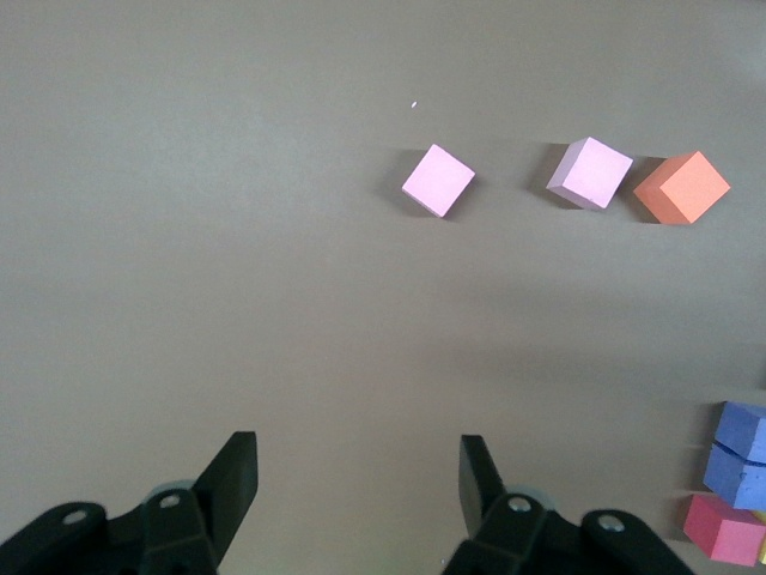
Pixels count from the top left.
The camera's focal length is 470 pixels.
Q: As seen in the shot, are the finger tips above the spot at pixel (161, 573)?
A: Yes.
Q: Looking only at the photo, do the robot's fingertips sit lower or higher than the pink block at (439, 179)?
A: Lower.
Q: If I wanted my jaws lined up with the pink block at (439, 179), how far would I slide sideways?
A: Right 2.8 inches.
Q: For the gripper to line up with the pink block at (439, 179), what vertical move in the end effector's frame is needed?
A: Up 6.3 inches.
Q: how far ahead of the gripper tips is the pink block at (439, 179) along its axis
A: About 15.4 inches.
